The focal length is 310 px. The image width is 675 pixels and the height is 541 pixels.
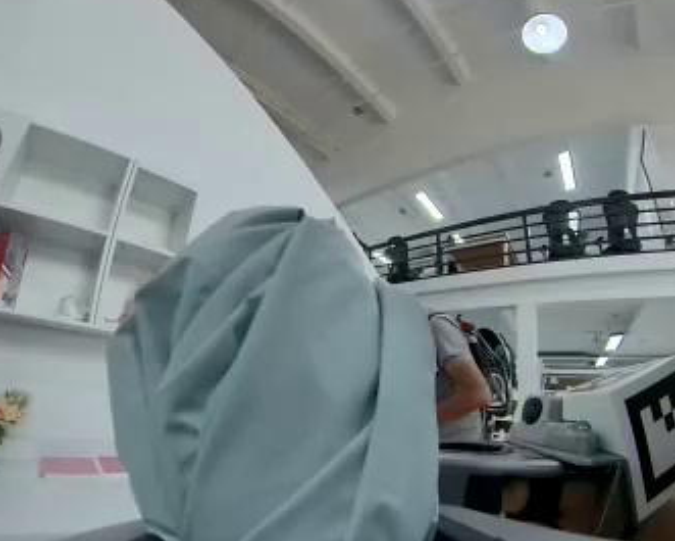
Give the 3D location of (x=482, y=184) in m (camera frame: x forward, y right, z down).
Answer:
(5.392, 2.501, -1.566)

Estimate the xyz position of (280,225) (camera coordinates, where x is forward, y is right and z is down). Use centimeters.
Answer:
(9.7, -1.7, -1.4)

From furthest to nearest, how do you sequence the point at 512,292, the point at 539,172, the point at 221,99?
the point at 539,172 → the point at 512,292 → the point at 221,99

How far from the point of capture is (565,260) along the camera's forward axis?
3.620 metres

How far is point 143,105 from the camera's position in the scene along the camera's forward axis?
52.16 inches

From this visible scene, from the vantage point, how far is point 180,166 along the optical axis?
1.424m

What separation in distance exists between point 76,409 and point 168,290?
1.251 meters

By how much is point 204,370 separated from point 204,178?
1658 mm

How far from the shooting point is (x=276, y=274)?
8.6cm

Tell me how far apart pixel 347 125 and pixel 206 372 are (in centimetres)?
634.0

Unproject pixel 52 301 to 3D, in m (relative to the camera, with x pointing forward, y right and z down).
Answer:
(0.859, -1.027, 0.042)

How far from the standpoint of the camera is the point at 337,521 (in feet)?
0.194

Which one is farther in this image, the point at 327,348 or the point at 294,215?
the point at 294,215

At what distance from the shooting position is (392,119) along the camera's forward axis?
225.20 inches

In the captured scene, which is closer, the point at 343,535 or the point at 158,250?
the point at 343,535

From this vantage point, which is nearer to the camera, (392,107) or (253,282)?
(253,282)

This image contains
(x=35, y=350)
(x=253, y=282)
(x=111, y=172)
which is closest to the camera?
(x=253, y=282)

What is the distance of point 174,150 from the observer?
141.1 centimetres

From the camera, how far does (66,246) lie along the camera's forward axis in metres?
0.924

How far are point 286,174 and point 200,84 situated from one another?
732 millimetres

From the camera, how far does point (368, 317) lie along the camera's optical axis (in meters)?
0.089

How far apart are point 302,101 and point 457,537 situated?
19.624 feet

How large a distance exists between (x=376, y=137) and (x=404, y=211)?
4.866 feet
